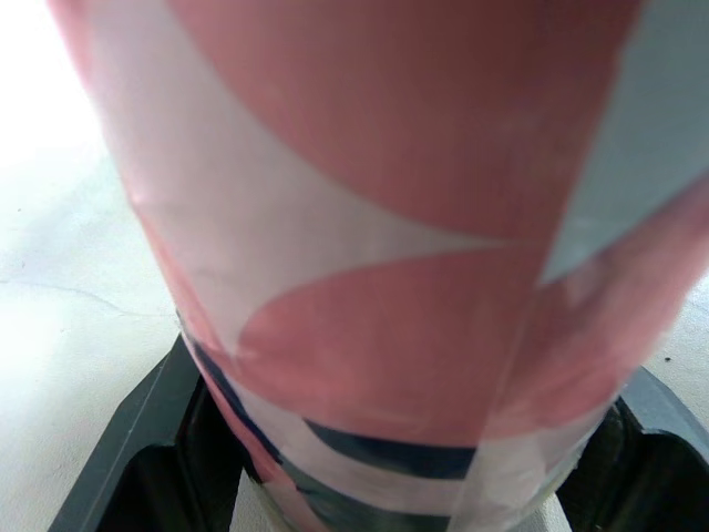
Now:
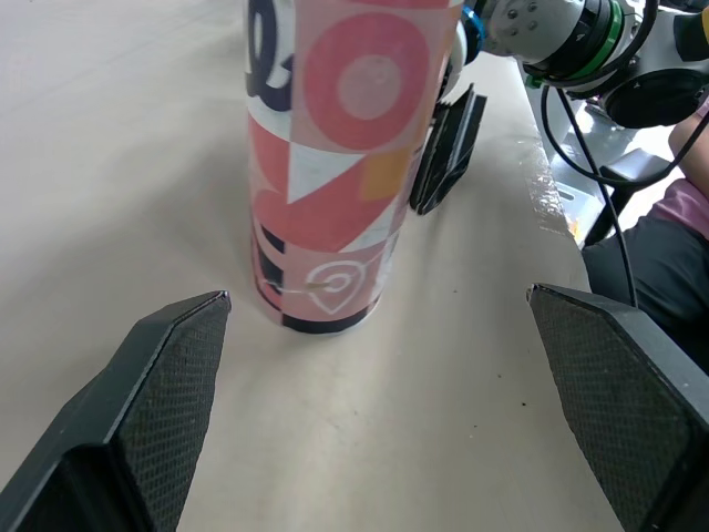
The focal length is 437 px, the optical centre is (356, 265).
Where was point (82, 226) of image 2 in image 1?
out of view
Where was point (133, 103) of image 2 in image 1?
out of view
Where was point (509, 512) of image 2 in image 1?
out of view
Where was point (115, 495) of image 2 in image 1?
on the gripper
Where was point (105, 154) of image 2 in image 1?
out of view
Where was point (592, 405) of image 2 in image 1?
on the gripper
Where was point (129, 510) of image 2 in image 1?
on the gripper
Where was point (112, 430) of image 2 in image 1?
on the gripper
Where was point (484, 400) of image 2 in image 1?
out of view
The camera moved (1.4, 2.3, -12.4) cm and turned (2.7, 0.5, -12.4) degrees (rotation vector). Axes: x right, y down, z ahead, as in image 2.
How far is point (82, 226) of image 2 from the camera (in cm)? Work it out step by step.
In image 1: out of view, so can't triangulate
Estimated depth ≈ 20.7 cm
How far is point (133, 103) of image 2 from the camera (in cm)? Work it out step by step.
In image 1: out of view, so can't triangulate
Estimated depth ≈ 30.3 cm
